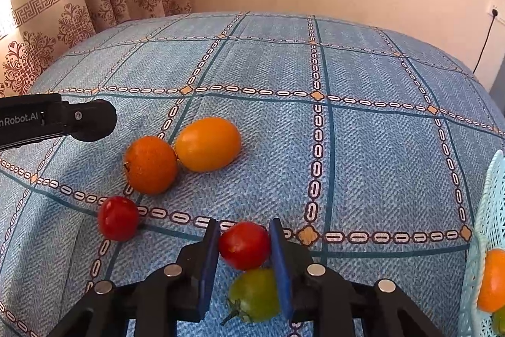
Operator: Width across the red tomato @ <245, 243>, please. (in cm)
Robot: roughly 2.3 centimeters
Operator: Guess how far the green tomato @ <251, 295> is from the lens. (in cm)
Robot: 8.7 centimeters or so.
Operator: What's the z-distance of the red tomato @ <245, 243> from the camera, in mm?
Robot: It's 100 millimeters away.
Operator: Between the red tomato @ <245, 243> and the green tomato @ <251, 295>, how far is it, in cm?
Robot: Close to 2.4 centimeters.
